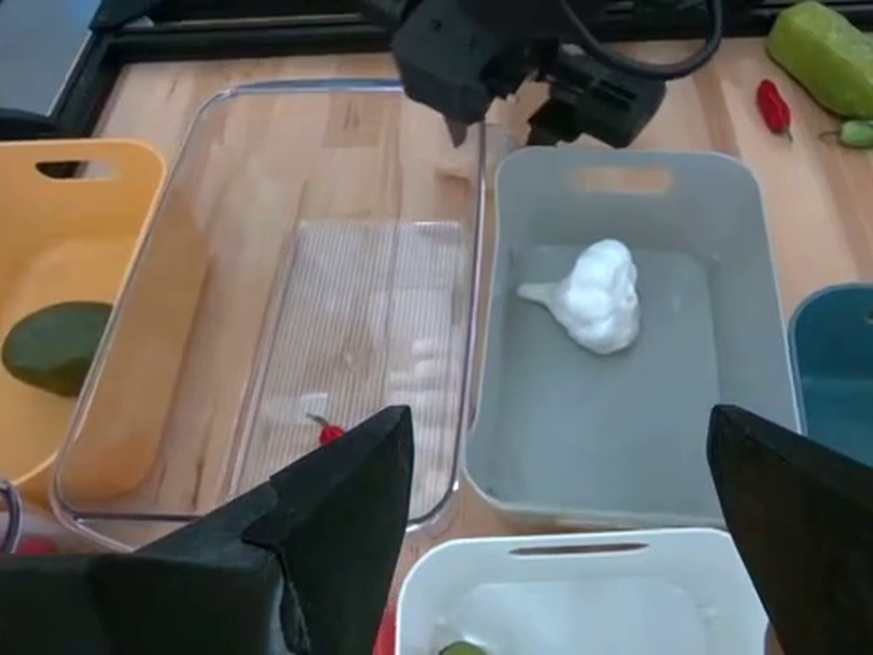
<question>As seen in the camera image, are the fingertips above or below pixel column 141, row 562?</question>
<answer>above</answer>
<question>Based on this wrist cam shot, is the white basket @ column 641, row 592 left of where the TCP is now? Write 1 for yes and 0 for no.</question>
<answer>0</answer>
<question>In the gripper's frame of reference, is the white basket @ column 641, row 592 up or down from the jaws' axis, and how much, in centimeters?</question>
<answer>15.4 cm down</answer>
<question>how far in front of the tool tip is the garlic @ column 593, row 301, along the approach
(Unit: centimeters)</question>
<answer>19.9 cm</answer>
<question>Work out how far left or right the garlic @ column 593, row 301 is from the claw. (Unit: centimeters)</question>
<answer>3.4 cm right</answer>
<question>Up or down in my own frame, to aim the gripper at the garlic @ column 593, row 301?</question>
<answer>down</answer>
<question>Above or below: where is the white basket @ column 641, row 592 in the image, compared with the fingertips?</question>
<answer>below</answer>
